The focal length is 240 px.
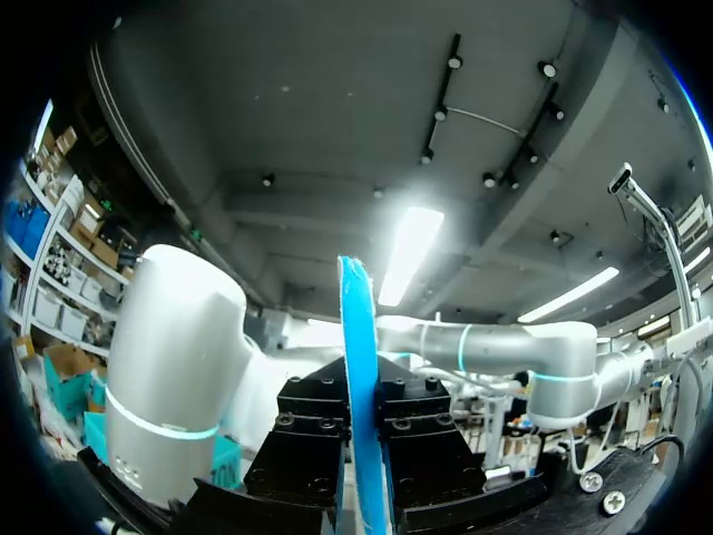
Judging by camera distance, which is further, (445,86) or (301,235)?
(301,235)

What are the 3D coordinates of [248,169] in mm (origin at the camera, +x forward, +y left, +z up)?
(2189, 1253, 1141)

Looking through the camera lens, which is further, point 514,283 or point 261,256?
point 261,256

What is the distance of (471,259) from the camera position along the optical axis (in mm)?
2549

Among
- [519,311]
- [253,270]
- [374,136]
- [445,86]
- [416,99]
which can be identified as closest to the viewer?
[445,86]

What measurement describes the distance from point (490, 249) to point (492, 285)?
1139 millimetres

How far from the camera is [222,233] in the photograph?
2.568 m

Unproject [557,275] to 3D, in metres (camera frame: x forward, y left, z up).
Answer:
(2.581, -2.837, -0.027)

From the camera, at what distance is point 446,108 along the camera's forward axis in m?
1.339

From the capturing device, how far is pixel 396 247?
2.314m

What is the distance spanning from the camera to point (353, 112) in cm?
152.6

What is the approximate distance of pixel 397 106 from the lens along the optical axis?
4.679 ft

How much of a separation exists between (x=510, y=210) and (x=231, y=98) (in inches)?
104.57

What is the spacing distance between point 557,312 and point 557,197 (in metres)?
2.791

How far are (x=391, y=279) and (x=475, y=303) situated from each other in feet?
6.159

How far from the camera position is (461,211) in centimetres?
229.2

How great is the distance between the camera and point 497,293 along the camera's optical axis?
336.3 centimetres

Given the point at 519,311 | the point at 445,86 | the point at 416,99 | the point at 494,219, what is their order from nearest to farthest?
the point at 445,86 → the point at 416,99 → the point at 494,219 → the point at 519,311

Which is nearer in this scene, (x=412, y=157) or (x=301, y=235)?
(x=412, y=157)

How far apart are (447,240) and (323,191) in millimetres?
1418

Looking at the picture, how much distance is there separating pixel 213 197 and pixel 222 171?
0.331 meters

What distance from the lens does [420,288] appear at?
3595mm

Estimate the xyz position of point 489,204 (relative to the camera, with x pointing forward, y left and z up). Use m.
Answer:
(2.109, -1.302, 0.716)
